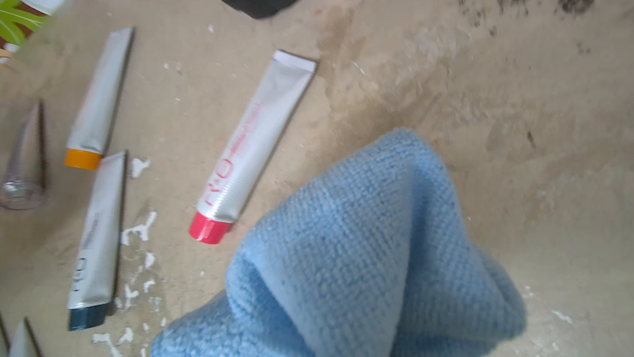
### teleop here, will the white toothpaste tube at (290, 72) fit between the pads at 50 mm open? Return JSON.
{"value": true}

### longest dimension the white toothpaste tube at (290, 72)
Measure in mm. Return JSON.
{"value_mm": 163}

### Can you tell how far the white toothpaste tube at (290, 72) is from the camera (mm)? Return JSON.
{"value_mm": 218}

